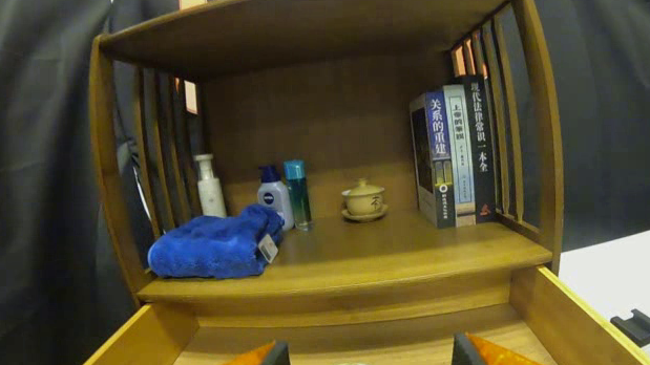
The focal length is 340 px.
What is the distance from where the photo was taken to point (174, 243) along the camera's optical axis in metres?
0.43

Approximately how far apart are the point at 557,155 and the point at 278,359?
0.36 meters

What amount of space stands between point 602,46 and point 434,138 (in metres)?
1.08

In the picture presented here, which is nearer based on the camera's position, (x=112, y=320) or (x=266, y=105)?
(x=266, y=105)

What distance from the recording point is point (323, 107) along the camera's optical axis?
71.1 cm

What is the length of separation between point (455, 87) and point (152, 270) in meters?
0.56

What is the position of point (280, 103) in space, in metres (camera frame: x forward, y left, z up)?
(0.717, 0.097, 0.195)

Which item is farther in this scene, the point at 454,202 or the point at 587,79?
the point at 587,79

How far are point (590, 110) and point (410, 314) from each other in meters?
1.12

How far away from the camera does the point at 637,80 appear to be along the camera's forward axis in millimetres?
776

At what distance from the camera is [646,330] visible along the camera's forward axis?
0.25 m

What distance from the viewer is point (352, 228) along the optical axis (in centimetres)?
61.4

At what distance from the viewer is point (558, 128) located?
0.32 meters

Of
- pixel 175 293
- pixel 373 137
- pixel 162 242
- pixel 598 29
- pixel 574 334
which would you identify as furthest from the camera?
pixel 598 29

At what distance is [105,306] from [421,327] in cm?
119.0

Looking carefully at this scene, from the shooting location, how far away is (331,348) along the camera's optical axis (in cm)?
41.3

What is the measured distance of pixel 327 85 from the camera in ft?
2.31

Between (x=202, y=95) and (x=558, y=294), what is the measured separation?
2.512 feet

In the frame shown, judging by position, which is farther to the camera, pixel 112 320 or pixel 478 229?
pixel 112 320

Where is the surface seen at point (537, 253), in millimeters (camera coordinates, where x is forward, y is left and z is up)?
(350, -255, -96)

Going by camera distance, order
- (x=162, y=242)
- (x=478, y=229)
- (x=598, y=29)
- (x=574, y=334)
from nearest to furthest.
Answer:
(x=574, y=334) → (x=162, y=242) → (x=478, y=229) → (x=598, y=29)

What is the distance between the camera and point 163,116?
54.5 cm

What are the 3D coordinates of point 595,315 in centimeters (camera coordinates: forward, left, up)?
(21.9, -24.6, -13.7)
